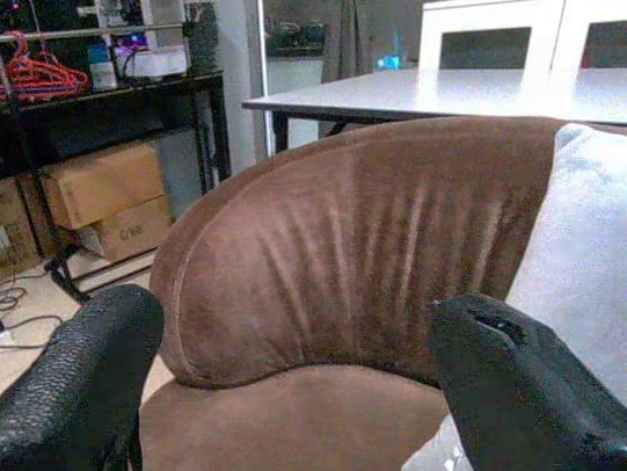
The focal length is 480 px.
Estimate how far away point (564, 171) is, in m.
0.441
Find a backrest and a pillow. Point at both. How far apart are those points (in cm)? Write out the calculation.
Backrest: at (316, 258), depth ≈ 71.8 cm
Pillow: at (571, 275), depth ≈ 40.1 cm
Offset across the image ≈ 18.2 cm
Depth offset = 71.8 - 40.1 = 31.7 cm
Straight-line distance = √(offset across the image² + depth offset²) = √(18.2² + 31.7²) = 36.6 cm
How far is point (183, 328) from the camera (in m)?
0.688
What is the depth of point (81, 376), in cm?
6.6
